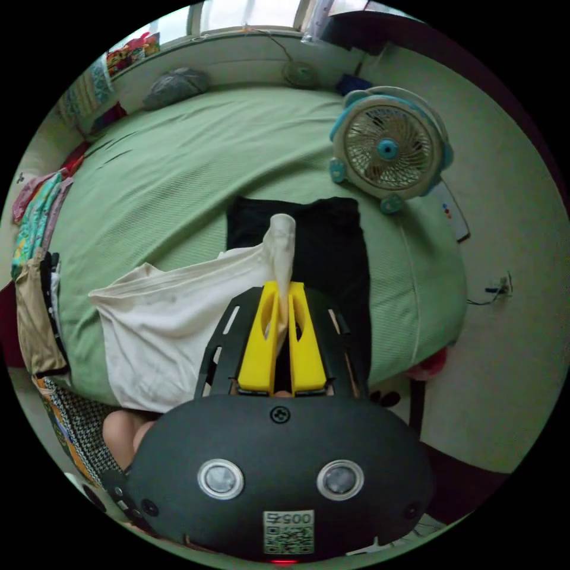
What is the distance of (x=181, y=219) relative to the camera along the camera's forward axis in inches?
13.39

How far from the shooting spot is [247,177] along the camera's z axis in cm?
35.2

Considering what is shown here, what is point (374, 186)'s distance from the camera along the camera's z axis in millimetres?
376

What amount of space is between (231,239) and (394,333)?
446 millimetres

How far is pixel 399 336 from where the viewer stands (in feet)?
1.166

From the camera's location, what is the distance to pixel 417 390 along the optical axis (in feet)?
2.643

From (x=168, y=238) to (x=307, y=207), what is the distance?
0.322m

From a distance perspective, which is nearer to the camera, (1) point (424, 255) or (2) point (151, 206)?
(2) point (151, 206)

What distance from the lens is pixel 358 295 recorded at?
1.150ft

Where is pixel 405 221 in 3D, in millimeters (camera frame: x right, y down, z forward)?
(381, -208, 413)

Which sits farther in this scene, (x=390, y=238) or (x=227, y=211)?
(x=390, y=238)

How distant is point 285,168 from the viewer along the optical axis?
0.379m

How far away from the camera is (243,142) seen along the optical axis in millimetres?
414

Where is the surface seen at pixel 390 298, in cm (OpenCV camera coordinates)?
(27.3, 2.6, 37.1)

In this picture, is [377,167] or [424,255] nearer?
[377,167]

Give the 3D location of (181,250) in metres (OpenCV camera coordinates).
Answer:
(-0.226, -0.083, 0.324)

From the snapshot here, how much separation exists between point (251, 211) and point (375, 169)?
0.351 metres

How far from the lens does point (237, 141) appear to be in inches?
16.30

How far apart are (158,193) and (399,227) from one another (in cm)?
70.9

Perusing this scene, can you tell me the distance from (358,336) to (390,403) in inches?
39.22

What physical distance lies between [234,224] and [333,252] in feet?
0.736
